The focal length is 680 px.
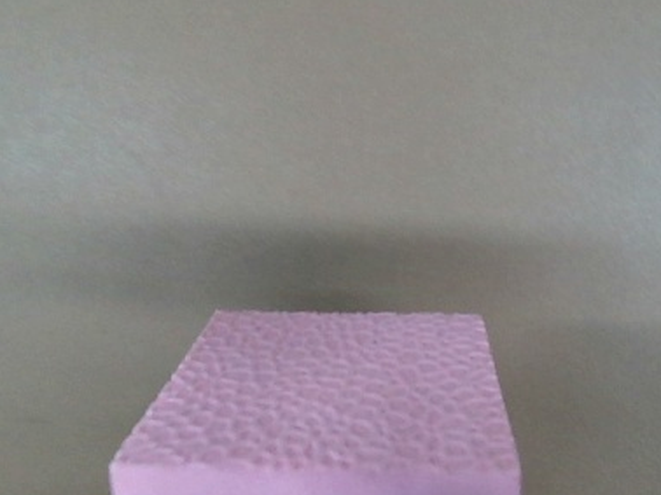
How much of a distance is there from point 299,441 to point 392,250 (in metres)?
0.148

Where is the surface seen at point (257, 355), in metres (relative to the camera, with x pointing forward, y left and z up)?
(0.130, 0.014, -0.021)

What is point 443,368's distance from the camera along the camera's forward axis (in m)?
0.123

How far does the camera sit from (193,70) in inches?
10.44

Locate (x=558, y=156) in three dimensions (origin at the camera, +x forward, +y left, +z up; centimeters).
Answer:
(22.5, -7.8, 3.1)

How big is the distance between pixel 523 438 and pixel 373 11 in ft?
0.528

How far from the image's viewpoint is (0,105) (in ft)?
0.957

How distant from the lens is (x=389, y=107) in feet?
0.796

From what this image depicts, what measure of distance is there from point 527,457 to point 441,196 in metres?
0.097

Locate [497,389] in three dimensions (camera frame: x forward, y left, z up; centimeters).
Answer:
(11.5, -2.9, -2.5)

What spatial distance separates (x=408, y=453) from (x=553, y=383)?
14.8 cm

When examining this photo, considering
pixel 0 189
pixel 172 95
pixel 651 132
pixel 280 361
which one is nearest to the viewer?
pixel 280 361

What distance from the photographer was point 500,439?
0.100m

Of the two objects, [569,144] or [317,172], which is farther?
[317,172]

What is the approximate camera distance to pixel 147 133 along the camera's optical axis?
27.2cm

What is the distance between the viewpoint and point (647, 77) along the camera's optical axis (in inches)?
8.49

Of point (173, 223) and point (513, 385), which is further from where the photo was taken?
point (173, 223)

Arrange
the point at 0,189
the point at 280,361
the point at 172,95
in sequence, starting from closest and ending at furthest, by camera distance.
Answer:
the point at 280,361 < the point at 172,95 < the point at 0,189

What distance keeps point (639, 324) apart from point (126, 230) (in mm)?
196

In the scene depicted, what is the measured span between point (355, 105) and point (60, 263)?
5.44 inches

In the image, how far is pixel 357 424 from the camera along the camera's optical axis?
106 mm

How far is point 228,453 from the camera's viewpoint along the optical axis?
100 millimetres

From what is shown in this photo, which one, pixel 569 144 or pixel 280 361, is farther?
pixel 569 144
